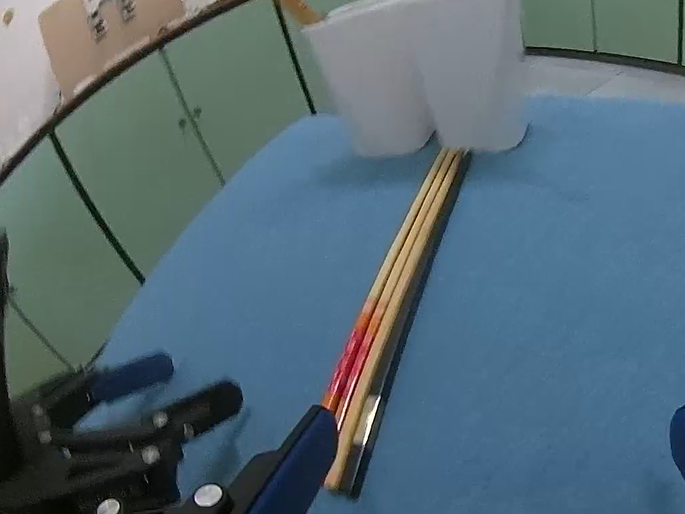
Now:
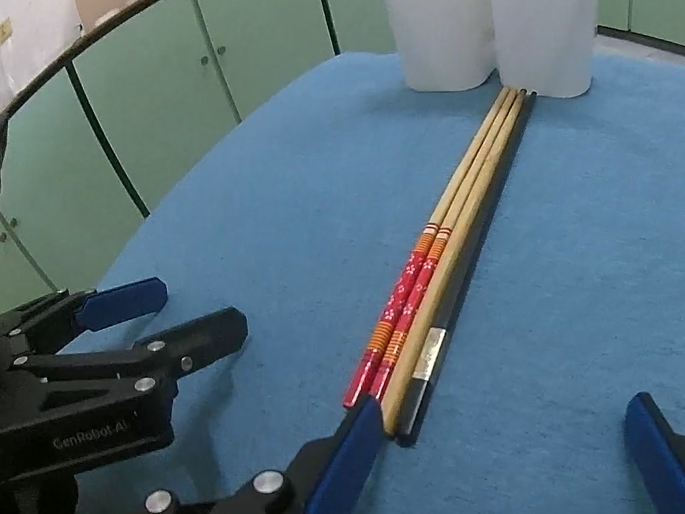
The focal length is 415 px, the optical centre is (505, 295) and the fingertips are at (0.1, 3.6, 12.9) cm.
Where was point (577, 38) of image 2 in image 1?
[504, 93]
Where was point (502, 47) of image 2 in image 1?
[437, 111]
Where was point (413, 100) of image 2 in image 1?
[363, 168]
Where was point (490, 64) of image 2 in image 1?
[429, 126]
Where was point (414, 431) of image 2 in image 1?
[356, 487]
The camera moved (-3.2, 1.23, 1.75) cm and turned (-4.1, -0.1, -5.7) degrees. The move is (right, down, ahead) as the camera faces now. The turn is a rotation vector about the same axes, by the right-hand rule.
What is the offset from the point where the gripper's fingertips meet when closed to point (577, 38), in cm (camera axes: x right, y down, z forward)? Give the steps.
Same point in image 1: (504, 93)
Lens distortion: too large to triangulate
Depth by eye ≈ 22.6 cm
Right of the camera ≈ 4.6 cm
Down from the camera ≈ -16.5 cm
Offset = (right, down, depth) - fingertips = (4.6, -16.5, 22.6) - (0.1, 3.6, 12.9) = (4.5, -20.1, 9.7) cm
Between the fingers? no
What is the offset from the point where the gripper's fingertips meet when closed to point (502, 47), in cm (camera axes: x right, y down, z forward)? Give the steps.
Same point in image 1: (437, 111)
Lens distortion: too large to triangulate
Depth by eye ≈ 24.4 cm
Right of the camera ≈ -0.2 cm
Down from the camera ≈ -16.8 cm
Offset = (right, down, depth) - fingertips = (-0.2, -16.8, 24.4) - (0.1, 3.6, 12.9) = (-0.3, -20.4, 11.5) cm
Between the fingers? no
